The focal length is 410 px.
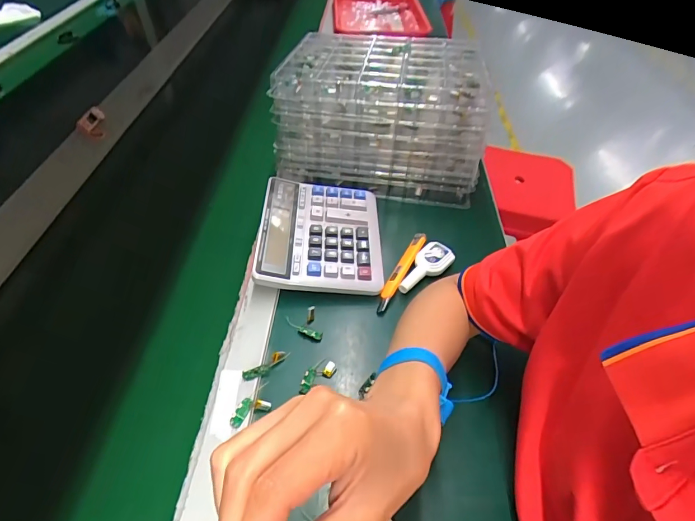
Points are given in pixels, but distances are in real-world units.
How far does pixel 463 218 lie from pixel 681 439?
0.463m

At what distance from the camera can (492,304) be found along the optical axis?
1.160 ft

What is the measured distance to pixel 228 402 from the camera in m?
0.406

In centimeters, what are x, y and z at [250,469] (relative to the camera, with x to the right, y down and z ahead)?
(-4.1, 8.9, 17.4)

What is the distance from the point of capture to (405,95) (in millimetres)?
526

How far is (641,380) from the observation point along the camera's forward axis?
0.709 ft

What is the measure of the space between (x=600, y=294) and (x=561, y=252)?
4.3 centimetres

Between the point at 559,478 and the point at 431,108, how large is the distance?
16.65 inches

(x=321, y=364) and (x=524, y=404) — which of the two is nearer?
(x=524, y=404)

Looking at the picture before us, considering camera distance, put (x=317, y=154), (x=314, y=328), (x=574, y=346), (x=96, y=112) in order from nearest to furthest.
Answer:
(x=574, y=346)
(x=314, y=328)
(x=317, y=154)
(x=96, y=112)

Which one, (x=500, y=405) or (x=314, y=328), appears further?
(x=314, y=328)

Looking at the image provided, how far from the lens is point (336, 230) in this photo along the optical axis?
527 millimetres

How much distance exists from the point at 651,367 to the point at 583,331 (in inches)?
2.55

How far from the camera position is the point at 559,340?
0.300 metres

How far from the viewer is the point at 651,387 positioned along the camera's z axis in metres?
0.212

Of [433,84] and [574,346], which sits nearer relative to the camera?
[574,346]

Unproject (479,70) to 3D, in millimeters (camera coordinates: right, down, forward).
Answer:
(193, -277, 598)

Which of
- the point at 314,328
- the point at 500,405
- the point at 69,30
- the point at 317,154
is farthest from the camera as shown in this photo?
the point at 69,30

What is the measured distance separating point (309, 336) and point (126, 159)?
560mm

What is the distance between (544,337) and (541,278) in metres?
0.045

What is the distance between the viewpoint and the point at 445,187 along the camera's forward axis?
1.968ft

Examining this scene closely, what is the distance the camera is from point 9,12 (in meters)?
1.083

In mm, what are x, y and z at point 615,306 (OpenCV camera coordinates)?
(171, 29, 262)
